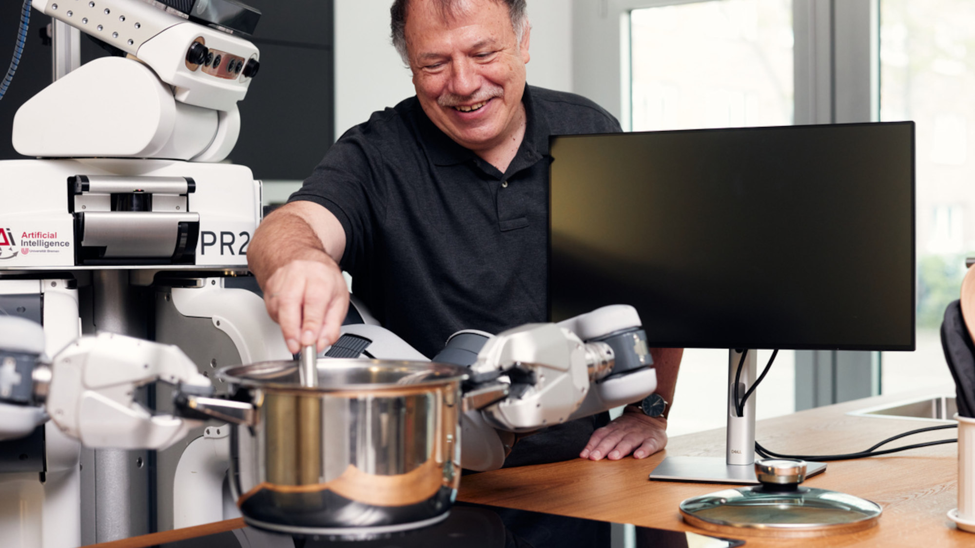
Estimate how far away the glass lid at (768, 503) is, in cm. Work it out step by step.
Endpoints: (680, 507), (881, 507)
True span ~ 20.6 cm
Apparent span = 881 - 680 = 201 px
Focal length ~ 970 px
Depth = focal length * true span / apparent span = 970 * 20.6 / 201 = 99.4 cm
